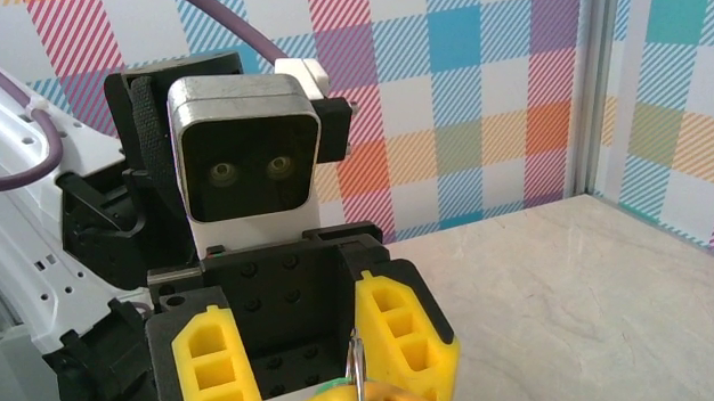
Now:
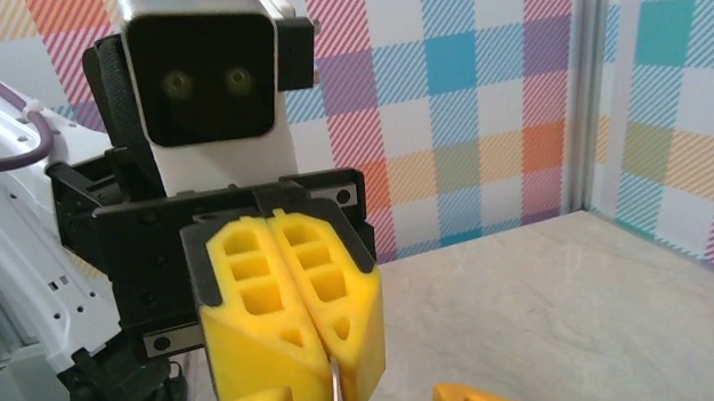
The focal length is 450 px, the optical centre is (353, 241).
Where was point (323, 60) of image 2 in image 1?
[321, 34]
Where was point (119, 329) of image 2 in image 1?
[108, 311]
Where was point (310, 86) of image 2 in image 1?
moved
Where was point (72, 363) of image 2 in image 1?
[60, 346]
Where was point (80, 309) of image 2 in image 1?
[68, 290]
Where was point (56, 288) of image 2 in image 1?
[43, 268]
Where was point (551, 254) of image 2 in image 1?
[552, 238]
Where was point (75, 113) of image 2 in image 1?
[63, 86]
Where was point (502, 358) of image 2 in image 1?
[499, 344]
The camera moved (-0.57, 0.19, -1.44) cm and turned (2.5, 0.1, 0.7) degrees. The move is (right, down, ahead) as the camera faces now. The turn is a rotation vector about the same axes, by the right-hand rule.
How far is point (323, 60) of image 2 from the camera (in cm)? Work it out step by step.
Match in image 1: (321, 34)
Lens distortion: small
With the camera's turn undone = (321, 34) rotated by (-2.5, -0.1, -0.7) degrees = (318, 58)
Disparity in x = 318 − 323 = -5 px, too small to triangulate
Depth ≈ 67.0 cm
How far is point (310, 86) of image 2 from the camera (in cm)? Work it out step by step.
Match in image 1: it moved, so can't triangulate
Depth ≈ 15.6 cm
